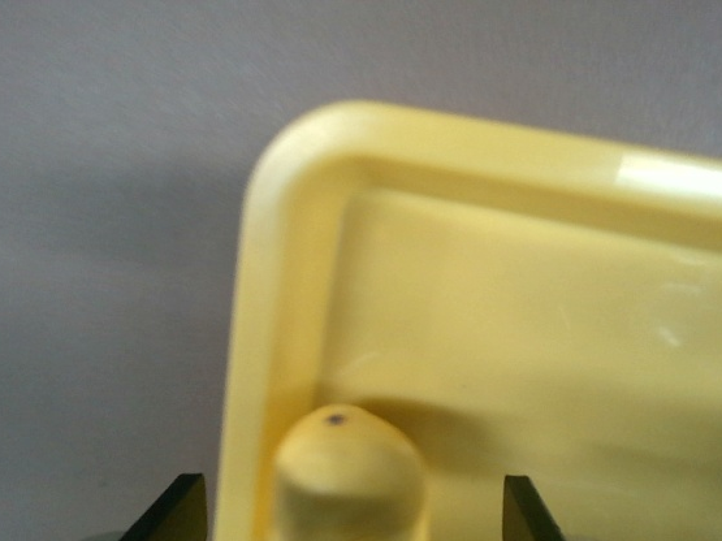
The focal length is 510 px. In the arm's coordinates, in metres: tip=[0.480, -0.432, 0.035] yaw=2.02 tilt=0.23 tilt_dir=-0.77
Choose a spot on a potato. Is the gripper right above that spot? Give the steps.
Potato: at (351, 514)
Going straight down, the gripper lands at: (356, 508)
Error right in the picture ≈ 0.000 m
Error up in the picture ≈ 0.000 m
Picture right, in the arm's axes = (cos(yaw), sin(yaw)) = (cos(2.02), sin(2.02)) = (-0.434, 0.901)
Picture up, in the arm's axes = (-sin(yaw), cos(yaw)) = (-0.901, -0.434)
Move = error right × picture right + error up × picture up = 0.000 × (-0.434, 0.901) + 0.000 × (-0.901, -0.434) = (0.000, 0.000) m
New position = tip + move = (0.480, -0.432) + (0.000, 0.000) = (0.480, -0.432) m
Length of the move = √(0.000² + 0.000²) = 0.000 m
Lined up (within 0.02 m)? 0.000 < 0.02, so yes
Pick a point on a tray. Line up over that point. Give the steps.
Tray: at (280, 259)
Going straight down, the gripper lands at: (356, 508)
Error right in the picture ≈ -0.029 m
Error up in the picture ≈ 0.081 m
Picture right, in the arm's axes = (cos(yaw), sin(yaw)) = (cos(2.02), sin(2.02)) = (-0.434, 0.901)
Picture up, in the arm's axes = (-sin(yaw), cos(yaw)) = (-0.901, -0.434)
Move = error right × picture right + error up × picture up = -0.029 × (-0.434, 0.901) + 0.081 × (-0.901, -0.434) = (-0.060, -0.061) m
New position = tip + move = (0.480, -0.432) + (-0.060, -0.061) = (0.420, -0.493) m
Length of the move = √((-0.060)² + (-0.061)²) = 0.086 m
Lined up to begin with (within 0.02 m)? 0.086 ≥ 0.02, so no
